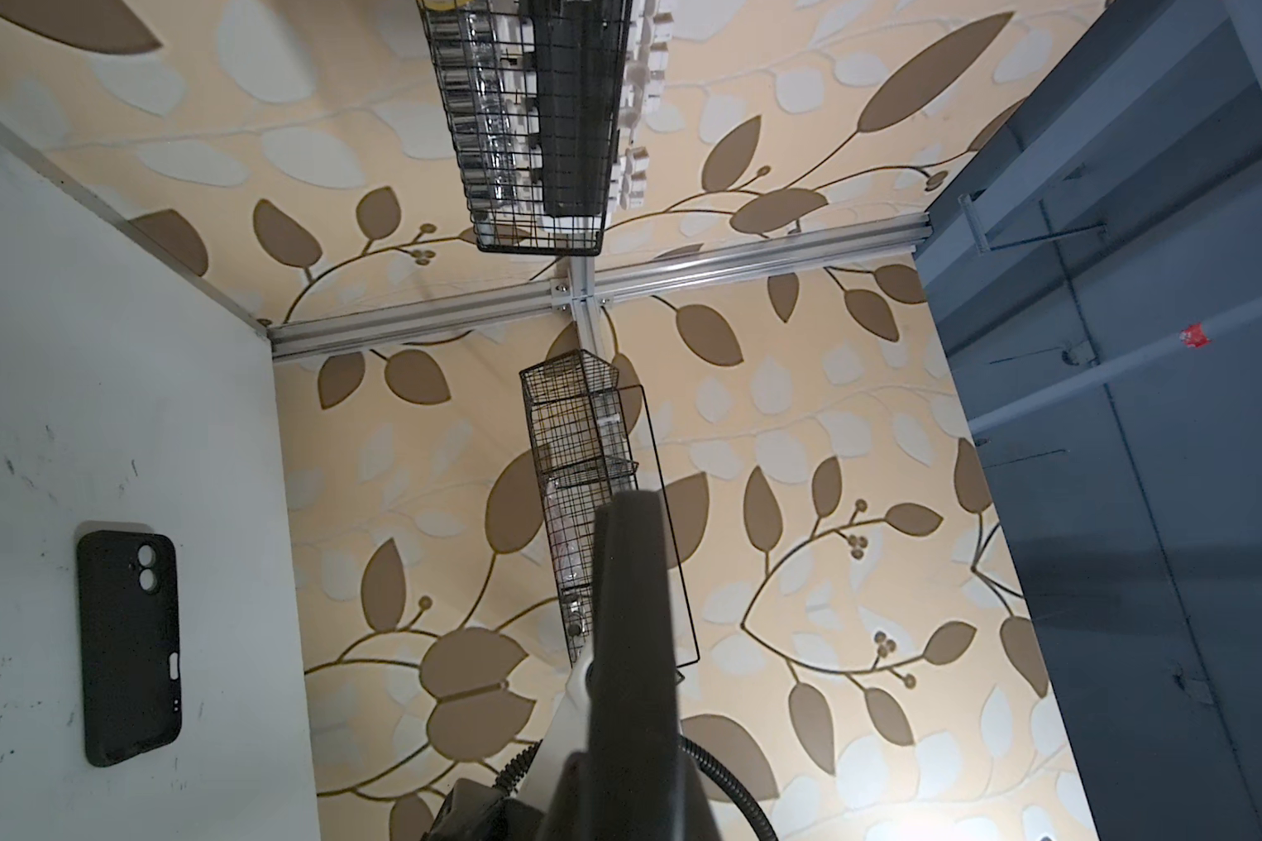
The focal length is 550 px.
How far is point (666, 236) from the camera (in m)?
0.743
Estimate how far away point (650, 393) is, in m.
0.787
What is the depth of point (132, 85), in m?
0.403
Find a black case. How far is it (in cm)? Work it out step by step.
Pixel: (127, 618)
Endpoints: (81, 649), (179, 645)
Size in pixels = √((179 − 81)² + (649 − 645)²) = 98 px
Actual size ≈ 6.9 cm
Depth = focal length × actual size ÷ size in pixels = 550 × 6.9 ÷ 98 = 38.7 cm
